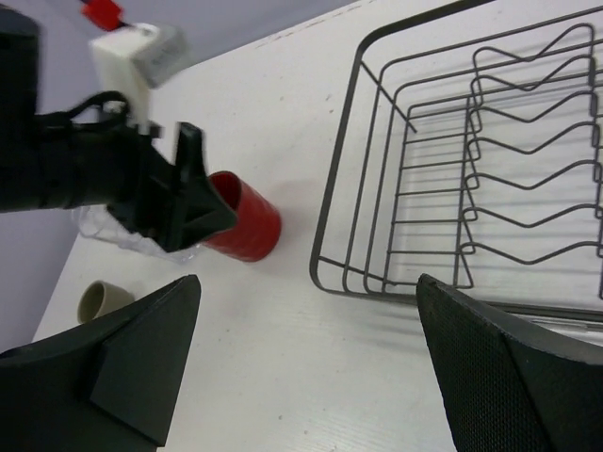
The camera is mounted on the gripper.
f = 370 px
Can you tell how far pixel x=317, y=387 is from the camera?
The depth is 0.358 m.
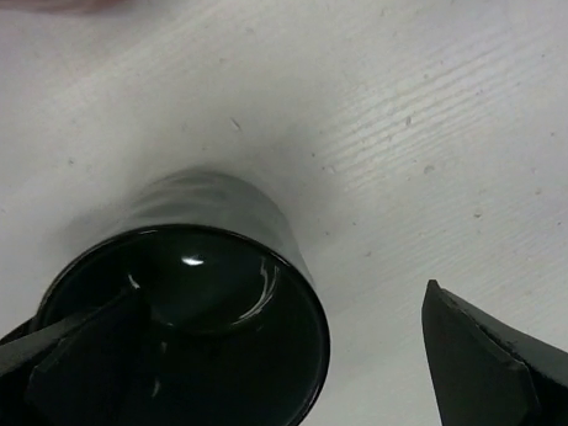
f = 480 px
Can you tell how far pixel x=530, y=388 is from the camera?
The depth is 0.082 m.
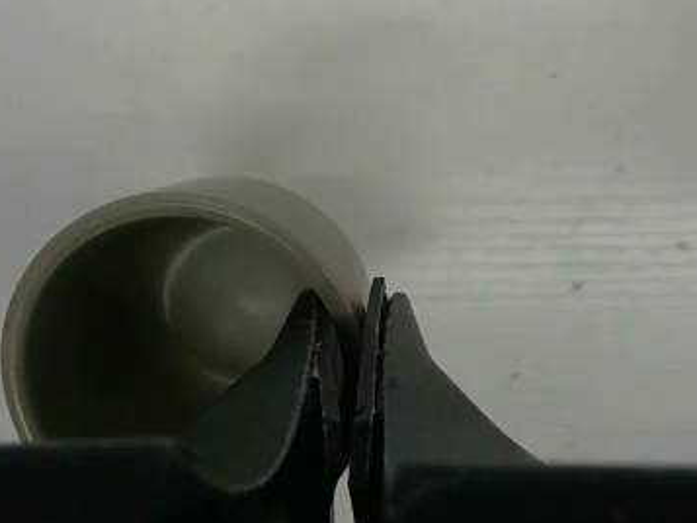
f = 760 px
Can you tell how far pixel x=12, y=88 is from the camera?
The depth is 0.231 m.
